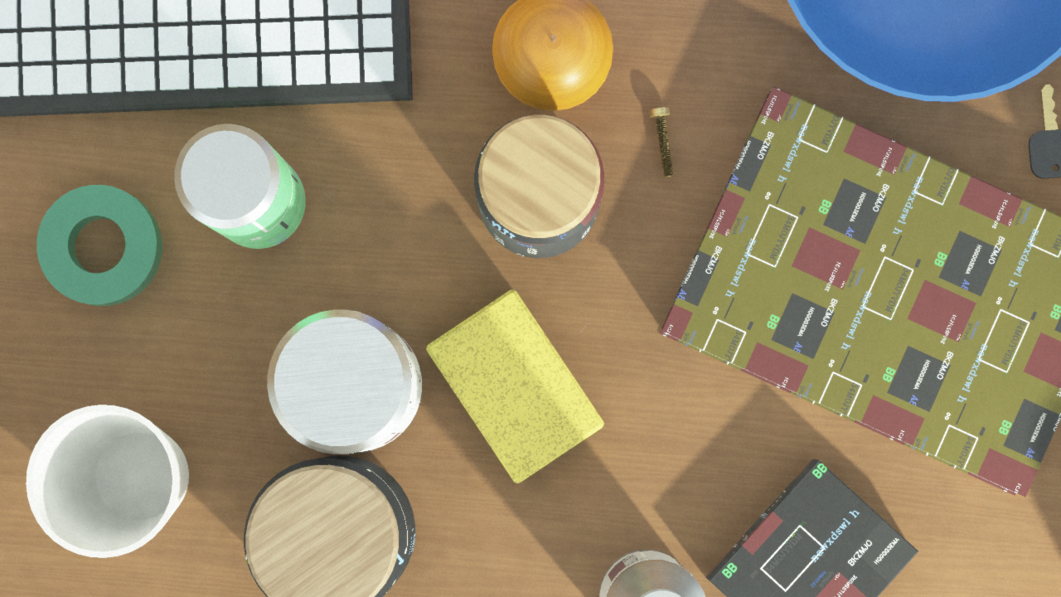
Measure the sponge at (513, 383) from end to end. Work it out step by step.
Actual size ≈ 9.0 cm
Endpoints: (469, 317), (560, 454)
Size in the image = sqrt((560 - 469)^2 + (454 - 317)^2) = 164 px
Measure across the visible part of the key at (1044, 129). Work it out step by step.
Actual size ≈ 5.2 cm
Endpoints: (1044, 85), (1044, 178)
Size in the image = 178 - 85 = 93 px
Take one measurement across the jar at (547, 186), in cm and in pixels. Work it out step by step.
Actual size ≈ 6.6 cm
Endpoints: (474, 186), (603, 186)
Size in the image = 603 - 474 = 129 px
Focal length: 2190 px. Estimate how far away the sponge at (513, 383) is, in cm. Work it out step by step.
Depth = focal length * actual size / size in the image = 2190 * 9.0 / 164 = 120.2 cm
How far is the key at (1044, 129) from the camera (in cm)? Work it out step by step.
Depth = focal length * actual size / size in the image = 2190 * 5.2 / 93 = 122.5 cm
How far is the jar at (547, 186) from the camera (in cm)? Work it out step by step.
Depth = focal length * actual size / size in the image = 2190 * 6.6 / 129 = 112.0 cm
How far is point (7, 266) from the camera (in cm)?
122.9
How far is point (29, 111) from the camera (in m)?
1.221
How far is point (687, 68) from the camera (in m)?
1.235
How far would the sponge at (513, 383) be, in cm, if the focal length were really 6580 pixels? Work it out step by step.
Depth = focal length * actual size / size in the image = 6580 * 9.0 / 164 = 361.1 cm
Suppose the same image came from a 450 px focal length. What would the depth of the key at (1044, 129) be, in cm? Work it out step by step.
Depth = focal length * actual size / size in the image = 450 * 5.2 / 93 = 25.2 cm
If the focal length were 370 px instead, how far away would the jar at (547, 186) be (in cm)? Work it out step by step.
Depth = focal length * actual size / size in the image = 370 * 6.6 / 129 = 18.9 cm
